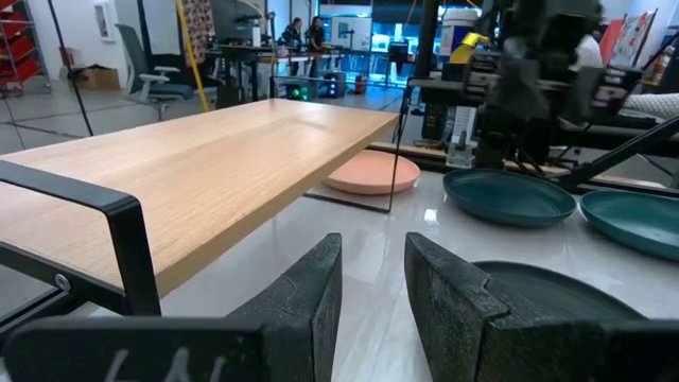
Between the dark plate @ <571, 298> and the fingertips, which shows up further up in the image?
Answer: In the image, the fingertips appear further up.
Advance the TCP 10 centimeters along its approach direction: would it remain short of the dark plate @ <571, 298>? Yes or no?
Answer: yes
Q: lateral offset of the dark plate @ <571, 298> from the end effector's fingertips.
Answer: My estimate is 20.9 centimeters to the right.
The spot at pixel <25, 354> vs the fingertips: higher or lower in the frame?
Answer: In the frame, the spot at pixel <25, 354> appears lower than the fingertips.
